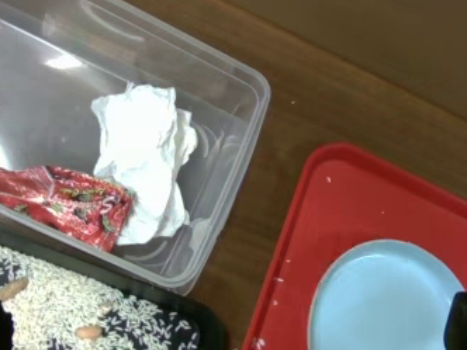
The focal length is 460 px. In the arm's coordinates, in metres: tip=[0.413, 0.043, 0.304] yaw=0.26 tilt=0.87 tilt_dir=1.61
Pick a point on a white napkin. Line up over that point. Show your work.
White napkin: pixel (144, 146)
Going straight down, the gripper lands at: (130, 331)
Offset right in the picture ~ -0.003 m
Offset up in the picture ~ 0.147 m
Picture right, in the arm's axes = (cos(yaw), sin(yaw)) = (cos(0.26), sin(0.26)) = (0.966, 0.257)
Picture up, in the arm's axes = (-sin(yaw), cos(yaw)) = (-0.257, 0.966)
Move = offset right * picture right + offset up * picture up = -0.003 * (0.966, 0.257) + 0.147 * (-0.257, 0.966) = (-0.041, 0.141) m
Goal = tip + move = (0.413, 0.043) + (-0.041, 0.141) = (0.372, 0.184) m
Length of the move = sqrt((-0.041)**2 + 0.141**2) = 0.147 m
Lined up before the move (within 0.02 m)? 0.147 >= 0.02, so no
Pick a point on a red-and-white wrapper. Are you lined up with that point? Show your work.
Red-and-white wrapper: pixel (52, 198)
Going straight down, the gripper lands at: (130, 331)
Offset right in the picture ~ -0.072 m
Offset up in the picture ~ 0.101 m
Picture right, in the arm's axes = (cos(yaw), sin(yaw)) = (cos(0.26), sin(0.26)) = (0.966, 0.257)
Picture up, in the arm's axes = (-sin(yaw), cos(yaw)) = (-0.257, 0.966)
Move = offset right * picture right + offset up * picture up = -0.072 * (0.966, 0.257) + 0.101 * (-0.257, 0.966) = (-0.096, 0.079) m
Goal = tip + move = (0.413, 0.043) + (-0.096, 0.079) = (0.317, 0.122) m
Length of the move = sqrt((-0.096)**2 + 0.079**2) = 0.124 m
Lined up (within 0.02 m)? 0.124 >= 0.02, so no
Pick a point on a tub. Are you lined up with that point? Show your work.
Tub: pixel (242, 90)
Going straight down, the gripper lands at: (130, 331)
Offset right in the picture ~ 0.075 m
Offset up in the picture ~ 0.196 m
Picture right, in the arm's axes = (cos(yaw), sin(yaw)) = (cos(0.26), sin(0.26)) = (0.966, 0.257)
Picture up, in the arm's axes = (-sin(yaw), cos(yaw)) = (-0.257, 0.966)
Move = offset right * picture right + offset up * picture up = 0.075 * (0.966, 0.257) + 0.196 * (-0.257, 0.966) = (0.022, 0.209) m
Goal = tip + move = (0.413, 0.043) + (0.022, 0.209) = (0.435, 0.252) m
Length of the move = sqrt(0.022**2 + 0.209**2) = 0.210 m
Lined up (within 0.02 m)? 0.210 >= 0.02, so no
